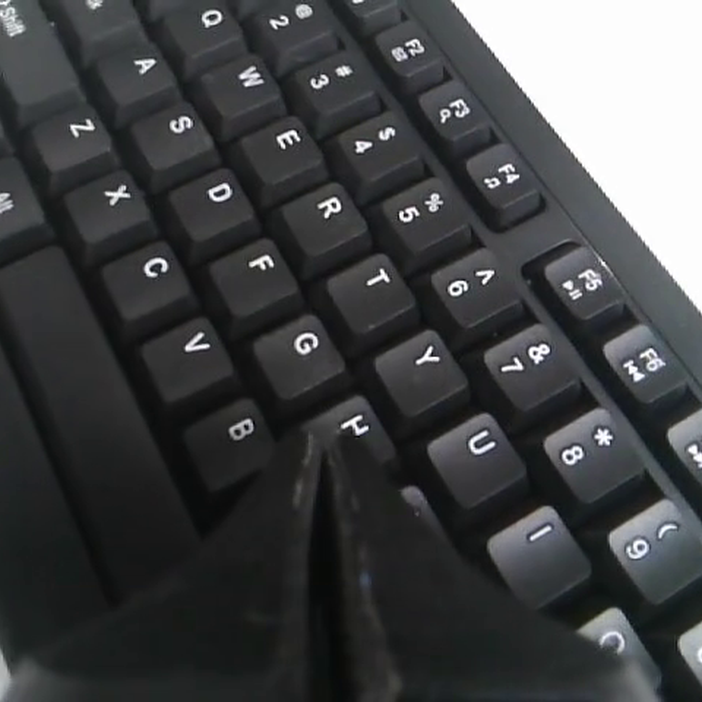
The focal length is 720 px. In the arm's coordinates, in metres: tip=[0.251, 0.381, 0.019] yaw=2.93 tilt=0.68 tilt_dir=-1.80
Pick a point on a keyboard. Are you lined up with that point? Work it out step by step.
Keyboard: pixel (177, 233)
Spot straight below the gripper: (319, 527)
Offset right in the picture ≈ -0.030 m
Offset up in the picture ≈ 0.058 m
Picture right, in the arm's axes = (cos(yaw), sin(yaw)) = (cos(2.93), sin(2.93)) = (-0.978, 0.210)
Picture up, in the arm's axes = (-sin(yaw), cos(yaw)) = (-0.210, -0.978)
Move = offset right × picture right + offset up × picture up = -0.030 × (-0.978, 0.210) + 0.058 × (-0.210, -0.978) = (0.017, -0.063) m
New position = tip + move = (0.251, 0.381) + (0.017, -0.063) = (0.268, 0.318) m
Length of the move = √(0.017² + (-0.063)²) = 0.065 m
Lined up (within 0.02 m)? 0.065 ≥ 0.02, so no
